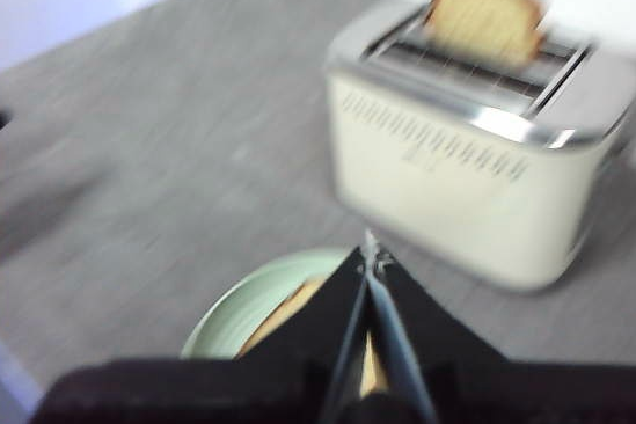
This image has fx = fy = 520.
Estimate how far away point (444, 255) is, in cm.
49.5
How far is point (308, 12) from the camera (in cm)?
91.8
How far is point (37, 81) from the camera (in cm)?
77.4
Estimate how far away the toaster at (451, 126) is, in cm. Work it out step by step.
Actual span ~ 23.5 cm
Opposite edges: (325, 79), (594, 181)
Span in pixels = sqrt((594 - 325)**2 + (181 - 79)**2) = 288 px
Distance = focal length * actual span / span in pixels = 520 * 23.5 / 288 = 42.4 cm
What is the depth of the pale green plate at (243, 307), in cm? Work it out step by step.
Actual span ~ 3.8 cm
Opposite edges: (244, 279), (272, 311)
Span in pixels = sqrt((272 - 244)**2 + (311 - 279)**2) = 43 px
Distance = focal length * actual span / span in pixels = 520 * 3.8 / 43 = 46.0 cm
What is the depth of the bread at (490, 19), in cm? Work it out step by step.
Actual span ~ 9.7 cm
Opposite edges: (431, 4), (538, 31)
Span in pixels = sqrt((538 - 431)**2 + (31 - 4)**2) = 110 px
Distance = focal length * actual span / span in pixels = 520 * 9.7 / 110 = 45.9 cm
